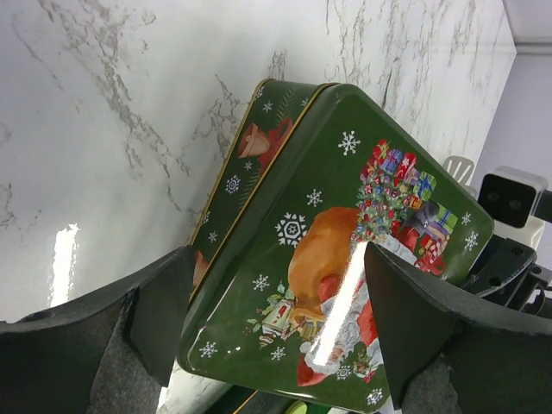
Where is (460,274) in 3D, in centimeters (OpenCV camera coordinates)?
(12.4, 4.6, 23.2)

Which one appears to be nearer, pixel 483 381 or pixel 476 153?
pixel 483 381

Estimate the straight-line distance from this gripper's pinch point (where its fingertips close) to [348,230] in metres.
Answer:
0.043

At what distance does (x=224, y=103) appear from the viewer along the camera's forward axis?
0.192m

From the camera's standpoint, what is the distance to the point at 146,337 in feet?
0.316

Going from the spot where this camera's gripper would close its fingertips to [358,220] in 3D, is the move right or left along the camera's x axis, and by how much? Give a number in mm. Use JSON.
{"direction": "right", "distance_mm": 41}

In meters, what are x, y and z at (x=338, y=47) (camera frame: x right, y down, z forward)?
(0.043, -0.120, 0.251)

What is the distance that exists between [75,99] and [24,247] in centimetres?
6.5

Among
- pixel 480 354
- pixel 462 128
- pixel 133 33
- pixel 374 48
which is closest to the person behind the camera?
pixel 480 354

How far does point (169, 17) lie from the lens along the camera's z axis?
15.3 cm

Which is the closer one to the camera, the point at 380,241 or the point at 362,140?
the point at 362,140

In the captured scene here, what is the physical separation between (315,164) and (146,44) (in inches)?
3.65

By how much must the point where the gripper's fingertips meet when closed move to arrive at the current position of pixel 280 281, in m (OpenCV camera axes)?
(0.002, 0.017, 0.014)

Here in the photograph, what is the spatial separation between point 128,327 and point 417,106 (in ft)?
1.296

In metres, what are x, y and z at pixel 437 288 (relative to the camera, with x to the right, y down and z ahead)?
(0.043, 0.022, 0.091)

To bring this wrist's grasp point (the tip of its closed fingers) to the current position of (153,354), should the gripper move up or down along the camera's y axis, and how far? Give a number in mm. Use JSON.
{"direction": "down", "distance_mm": 26}

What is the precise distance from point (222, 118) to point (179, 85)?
0.032 m

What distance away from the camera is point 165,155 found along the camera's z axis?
17.4 cm

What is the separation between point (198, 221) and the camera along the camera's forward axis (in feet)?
0.668

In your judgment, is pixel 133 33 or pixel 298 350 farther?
pixel 298 350

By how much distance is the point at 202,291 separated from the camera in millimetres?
159

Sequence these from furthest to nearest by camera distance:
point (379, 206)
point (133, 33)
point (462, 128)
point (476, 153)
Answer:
point (476, 153), point (462, 128), point (379, 206), point (133, 33)

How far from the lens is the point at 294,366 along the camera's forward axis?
0.608ft

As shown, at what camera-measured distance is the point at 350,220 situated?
17.1 centimetres

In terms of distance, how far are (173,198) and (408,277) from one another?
0.434 feet

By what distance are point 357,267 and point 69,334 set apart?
14.4cm

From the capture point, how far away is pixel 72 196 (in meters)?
0.147
